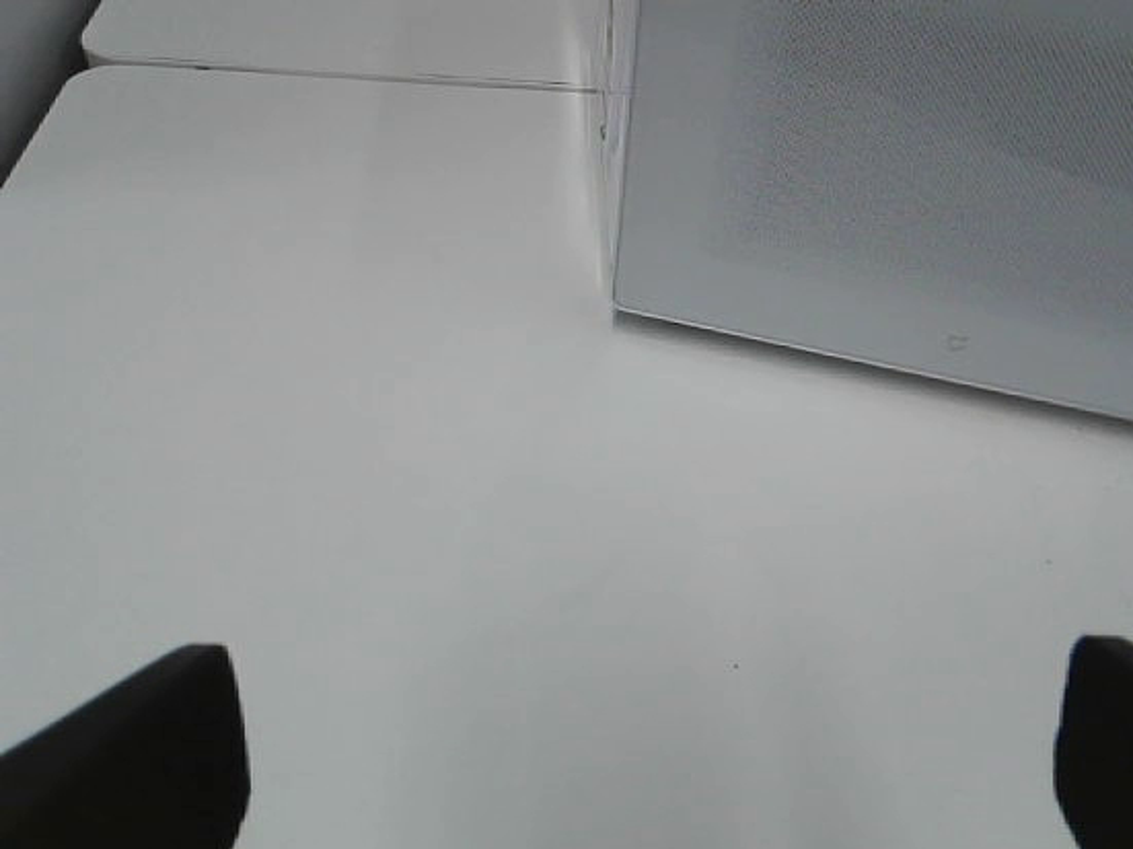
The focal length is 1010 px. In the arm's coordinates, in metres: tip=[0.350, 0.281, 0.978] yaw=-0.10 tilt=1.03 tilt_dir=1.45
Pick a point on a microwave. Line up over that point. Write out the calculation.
Microwave: at (1043, 200)
Going straight down, the gripper lands: below the image
Error right in the image ≈ 0.177 m
Error up in the image ≈ 0.305 m
Image right, in the arm's axes = (cos(yaw), sin(yaw)) = (cos(-0.10), sin(-0.10)) = (0.995, -0.100)
Image up, in the arm's axes = (-sin(yaw), cos(yaw)) = (0.100, 0.995)
Move = error right × image right + error up × image up = 0.177 × (0.995, -0.100) + 0.305 × (0.100, 0.995) = (0.207, 0.286) m
Goal = tip + move = (0.350, 0.281) + (0.207, 0.286) = (0.557, 0.567) m
Length of the move = √(0.207² + 0.286²) = 0.353 m
Lined up before moving (within 0.02 m)? 0.353 ≥ 0.02, so no
